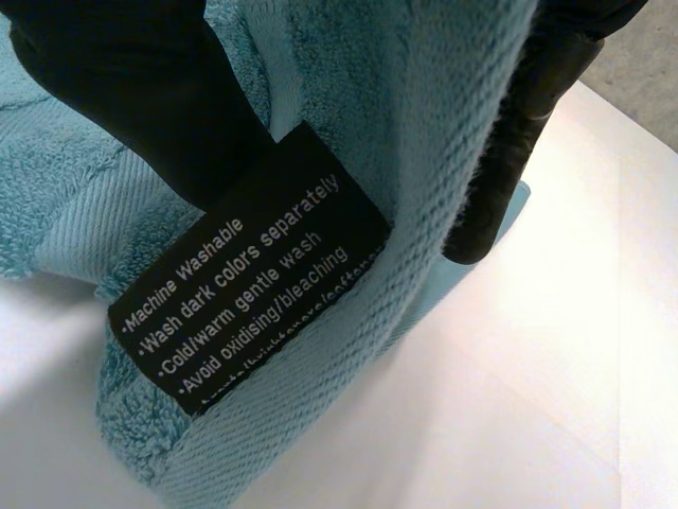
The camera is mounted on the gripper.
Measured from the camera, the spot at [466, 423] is 6.4 in away.
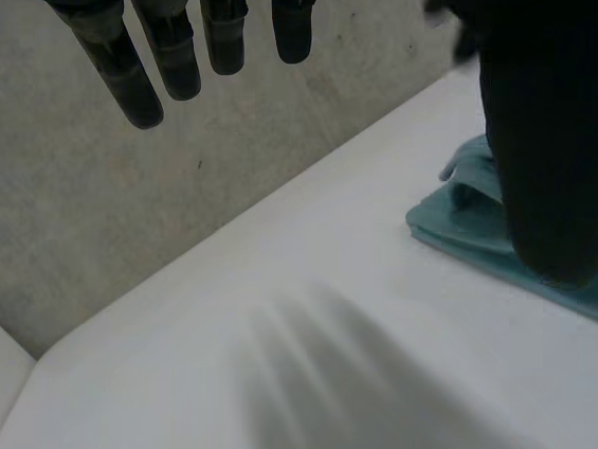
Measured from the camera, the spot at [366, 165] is 22.0 in away.
